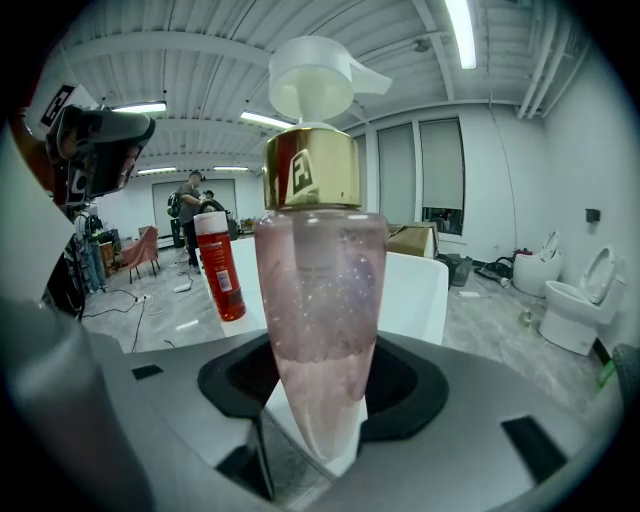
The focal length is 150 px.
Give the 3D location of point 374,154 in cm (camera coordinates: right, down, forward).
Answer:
(119.5, -222.5, 290.8)

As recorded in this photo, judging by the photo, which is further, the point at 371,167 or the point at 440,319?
the point at 371,167

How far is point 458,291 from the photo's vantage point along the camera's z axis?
1.316 m

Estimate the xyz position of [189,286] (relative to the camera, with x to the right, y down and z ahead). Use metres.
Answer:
(-1.684, 0.416, 1.553)

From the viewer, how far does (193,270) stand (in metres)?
2.111

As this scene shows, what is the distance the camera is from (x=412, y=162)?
2.504 meters

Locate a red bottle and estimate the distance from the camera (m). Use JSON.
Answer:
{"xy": [219, 265], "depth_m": 0.242}

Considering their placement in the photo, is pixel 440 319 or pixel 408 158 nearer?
pixel 440 319

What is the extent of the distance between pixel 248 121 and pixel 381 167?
3214 millimetres

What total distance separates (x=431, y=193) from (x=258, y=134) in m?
4.075

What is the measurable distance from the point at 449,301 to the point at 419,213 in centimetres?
203.3

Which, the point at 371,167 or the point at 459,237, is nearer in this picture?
the point at 459,237

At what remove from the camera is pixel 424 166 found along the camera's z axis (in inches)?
92.87

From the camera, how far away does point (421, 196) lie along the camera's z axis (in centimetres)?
251.8

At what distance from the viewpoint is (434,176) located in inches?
89.74

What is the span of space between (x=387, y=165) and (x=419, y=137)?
0.898 m

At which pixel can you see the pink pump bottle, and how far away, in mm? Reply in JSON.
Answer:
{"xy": [320, 290], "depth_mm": 53}

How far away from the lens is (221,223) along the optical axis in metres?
0.239

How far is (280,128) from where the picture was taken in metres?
3.056
